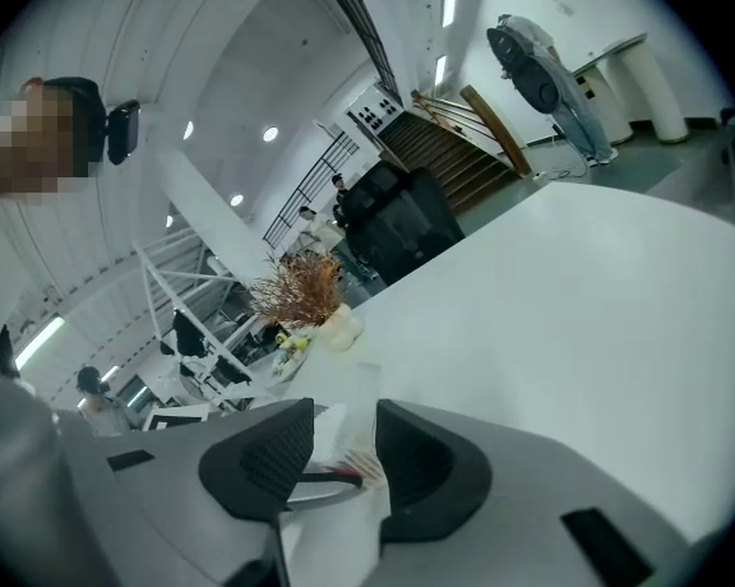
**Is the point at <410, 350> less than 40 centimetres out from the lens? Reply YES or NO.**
YES

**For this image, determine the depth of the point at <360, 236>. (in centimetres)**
91.0 centimetres

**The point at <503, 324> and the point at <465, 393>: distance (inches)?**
3.7 inches

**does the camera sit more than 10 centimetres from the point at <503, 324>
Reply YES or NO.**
YES

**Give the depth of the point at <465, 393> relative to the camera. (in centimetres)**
17.4 centimetres

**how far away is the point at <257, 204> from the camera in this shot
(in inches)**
247.1 inches

